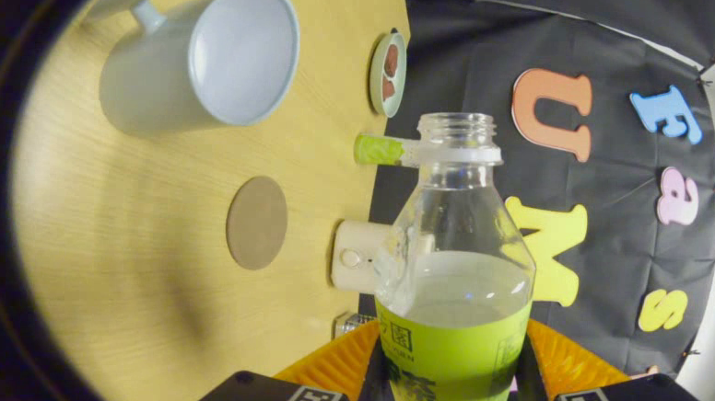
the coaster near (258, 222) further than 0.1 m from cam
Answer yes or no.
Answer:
Yes
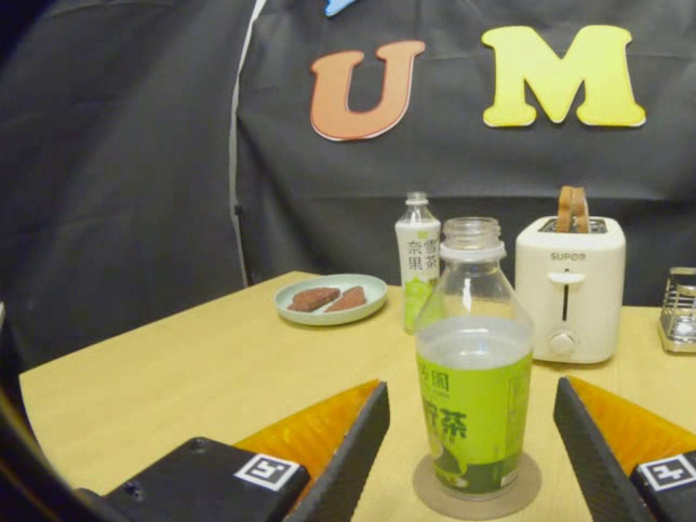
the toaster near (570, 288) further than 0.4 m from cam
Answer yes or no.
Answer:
No
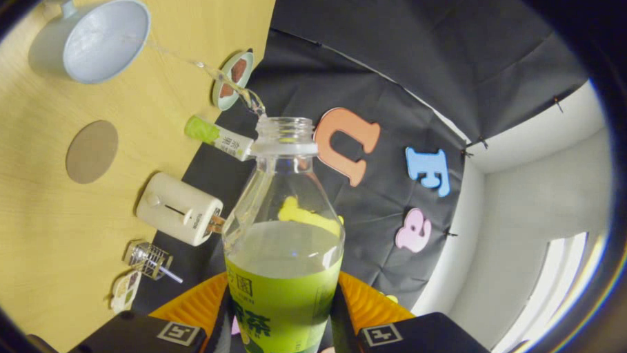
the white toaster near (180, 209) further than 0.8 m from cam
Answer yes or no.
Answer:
No
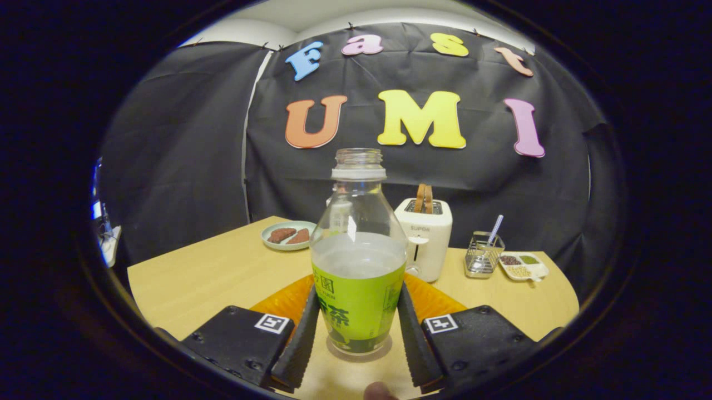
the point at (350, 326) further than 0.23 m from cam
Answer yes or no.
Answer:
No
